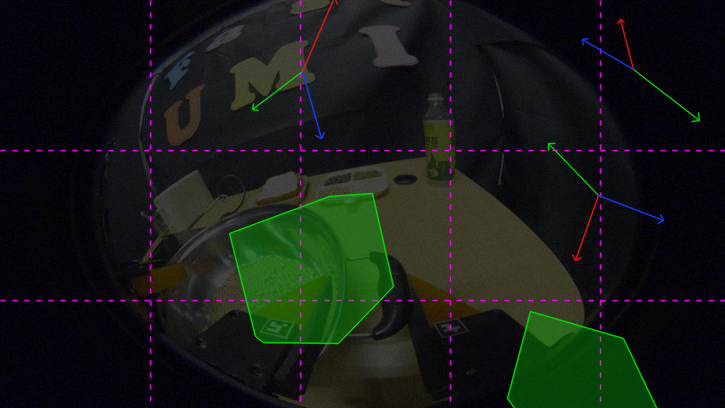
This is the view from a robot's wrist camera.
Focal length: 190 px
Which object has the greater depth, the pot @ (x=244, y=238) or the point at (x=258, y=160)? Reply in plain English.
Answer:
Of the pot @ (x=244, y=238) and the point at (x=258, y=160), the one farther from the camera is the point at (x=258, y=160).
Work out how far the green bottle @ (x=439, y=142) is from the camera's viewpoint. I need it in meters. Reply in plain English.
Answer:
The green bottle @ (x=439, y=142) appears at a camera distance of 0.300 m.
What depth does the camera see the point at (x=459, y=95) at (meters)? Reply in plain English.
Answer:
Along the camera's viewing axis, the point at (x=459, y=95) is 0.507 m out.
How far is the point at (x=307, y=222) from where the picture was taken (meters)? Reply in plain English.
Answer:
The camera is separated from the point at (x=307, y=222) by 0.200 m.
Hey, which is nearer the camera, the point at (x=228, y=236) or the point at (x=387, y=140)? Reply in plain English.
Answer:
Between the point at (x=228, y=236) and the point at (x=387, y=140), the one that comes first in depth is the point at (x=228, y=236).
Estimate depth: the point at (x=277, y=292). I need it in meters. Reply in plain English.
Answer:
The point at (x=277, y=292) has a depth from the camera of 0.176 m.
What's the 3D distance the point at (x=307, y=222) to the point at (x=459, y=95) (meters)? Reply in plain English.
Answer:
The actual distance between the point at (x=307, y=222) and the point at (x=459, y=95) is close to 0.754 m.
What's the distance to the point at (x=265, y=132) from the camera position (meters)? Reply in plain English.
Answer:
The depth of the point at (x=265, y=132) is 0.538 m.
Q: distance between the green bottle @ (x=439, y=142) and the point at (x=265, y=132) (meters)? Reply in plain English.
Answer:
The estimated distance from the point at (x=265, y=132) to the green bottle @ (x=439, y=142) is 0.585 m.
